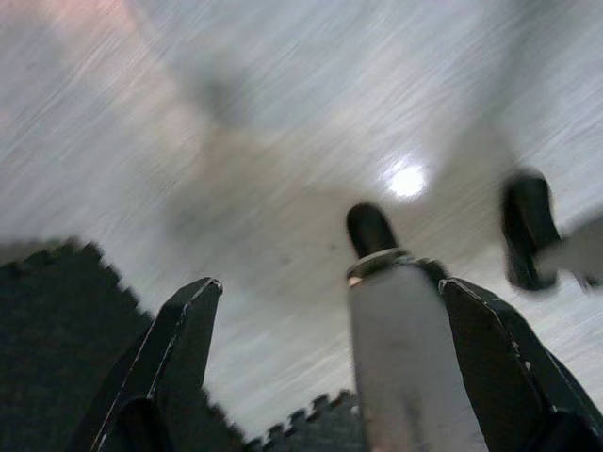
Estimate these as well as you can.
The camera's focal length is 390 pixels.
1. How far is the spot at column 421, row 169 away from the spot at column 147, row 295, in millimeters? Answer in a sentence.
The spot at column 421, row 169 and the spot at column 147, row 295 are 544 mm apart.
2. Give me the range from the camera to the spot at column 152, row 164. (Unit: millimeters) Answer in a sentence.
The range from the camera to the spot at column 152, row 164 is 658 mm.
3. Relative to the camera, is the spot at column 564, row 117 farther off than the spot at column 125, row 378?
yep
4. So how far is the spot at column 125, row 378 from the spot at column 262, row 165, in millimeters? Answer in a sentence.
The real-world distance between the spot at column 125, row 378 and the spot at column 262, row 165 is approximately 587 mm.
5. Depth comparison between the spot at column 147, row 295 and the spot at column 493, row 427: which is farther? Answer in a sentence.
Comparing how far the spot at column 147, row 295 and the spot at column 493, row 427 are from the camera, the farther is the spot at column 147, row 295.
6. Tell me the distance from the viewpoint to the spot at column 262, row 165. (Unit: millimeters) Answer in a sentence.
In camera coordinates, the spot at column 262, row 165 has a depth of 641 mm.
7. Kindly provide the distance between the spot at column 152, row 164 and the spot at column 493, row 427. (Unit: millimeters) Answer in a sentence.
The spot at column 493, row 427 lies at a distance from the spot at column 152, row 164 of about 666 mm.
